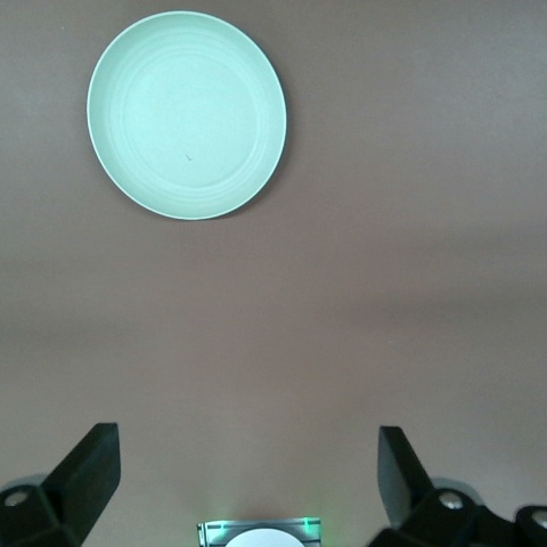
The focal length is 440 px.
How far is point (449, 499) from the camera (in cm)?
10.3
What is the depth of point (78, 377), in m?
0.618
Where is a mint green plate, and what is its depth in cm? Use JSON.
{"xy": [186, 108], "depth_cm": 51.8}
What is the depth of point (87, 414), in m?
0.635
